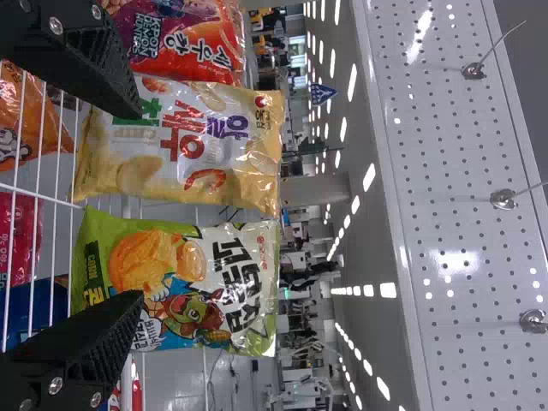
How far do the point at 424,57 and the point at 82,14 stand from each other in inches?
18.80

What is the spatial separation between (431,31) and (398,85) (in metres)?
0.10

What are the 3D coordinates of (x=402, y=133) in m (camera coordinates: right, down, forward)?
(0.165, -0.093, 0.445)

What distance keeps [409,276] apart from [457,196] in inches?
4.73

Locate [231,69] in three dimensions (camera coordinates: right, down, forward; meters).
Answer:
(-0.064, -0.187, 0.468)

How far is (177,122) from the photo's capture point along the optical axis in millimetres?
387

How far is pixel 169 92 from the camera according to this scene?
0.40 meters

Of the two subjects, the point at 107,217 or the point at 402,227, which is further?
the point at 402,227

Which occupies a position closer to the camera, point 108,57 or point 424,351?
point 108,57

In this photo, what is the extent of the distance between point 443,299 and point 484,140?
21.2 centimetres

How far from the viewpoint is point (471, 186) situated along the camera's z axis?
1.390 ft

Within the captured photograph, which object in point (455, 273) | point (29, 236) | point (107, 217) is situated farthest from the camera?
point (29, 236)

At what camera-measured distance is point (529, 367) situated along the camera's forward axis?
37.7cm

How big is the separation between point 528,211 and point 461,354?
19.4 centimetres

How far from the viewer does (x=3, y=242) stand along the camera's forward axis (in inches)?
16.94

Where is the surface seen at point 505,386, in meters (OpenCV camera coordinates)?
(0.255, 0.206, 0.375)

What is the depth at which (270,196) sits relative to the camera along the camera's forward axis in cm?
40.9

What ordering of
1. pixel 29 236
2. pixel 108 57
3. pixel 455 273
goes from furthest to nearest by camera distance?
pixel 29 236, pixel 455 273, pixel 108 57

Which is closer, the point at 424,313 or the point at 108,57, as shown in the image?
the point at 108,57

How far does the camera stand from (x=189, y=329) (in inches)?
13.98

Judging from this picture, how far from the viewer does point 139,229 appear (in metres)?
0.36

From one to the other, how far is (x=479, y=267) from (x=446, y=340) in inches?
3.74

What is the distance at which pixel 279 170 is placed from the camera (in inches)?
16.69
